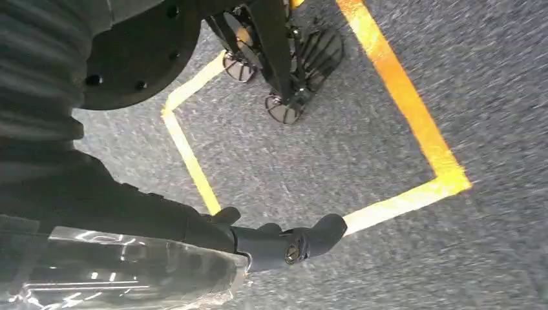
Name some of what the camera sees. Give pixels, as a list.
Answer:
- carpet [388, 135]

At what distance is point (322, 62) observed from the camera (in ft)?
1.778

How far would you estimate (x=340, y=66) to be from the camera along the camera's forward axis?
1.768 feet
